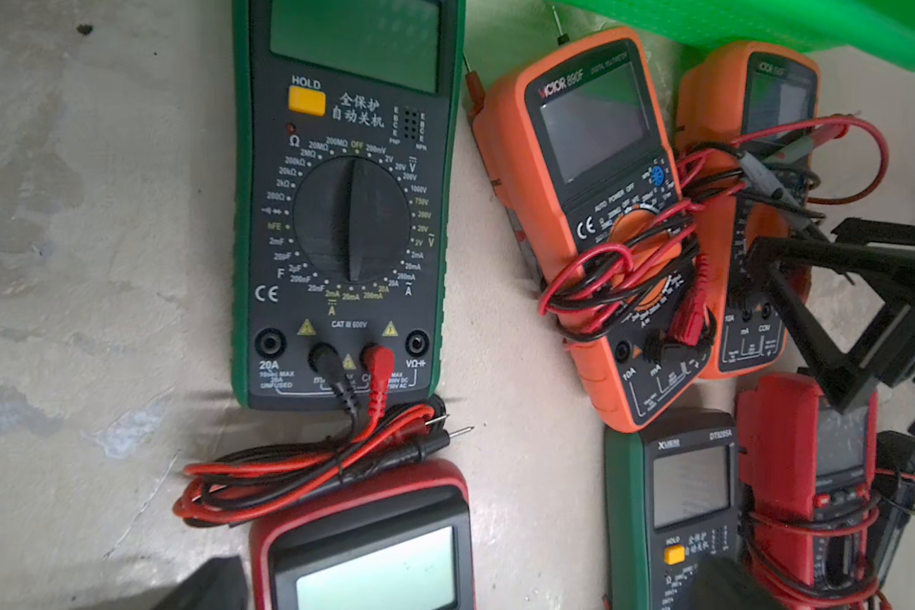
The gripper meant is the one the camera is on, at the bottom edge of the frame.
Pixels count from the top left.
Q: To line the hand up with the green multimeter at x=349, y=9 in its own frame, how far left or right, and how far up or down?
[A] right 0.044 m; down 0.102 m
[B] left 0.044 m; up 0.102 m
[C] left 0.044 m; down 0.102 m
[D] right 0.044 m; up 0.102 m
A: [B]
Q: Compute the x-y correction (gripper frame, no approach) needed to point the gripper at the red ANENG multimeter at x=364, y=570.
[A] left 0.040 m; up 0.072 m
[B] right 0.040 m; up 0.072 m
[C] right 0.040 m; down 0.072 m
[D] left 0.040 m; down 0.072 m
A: [D]
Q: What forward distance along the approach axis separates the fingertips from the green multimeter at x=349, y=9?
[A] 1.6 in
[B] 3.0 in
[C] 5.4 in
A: [C]
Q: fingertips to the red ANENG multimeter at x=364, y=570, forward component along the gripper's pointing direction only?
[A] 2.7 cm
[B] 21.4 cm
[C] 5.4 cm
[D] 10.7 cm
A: [C]
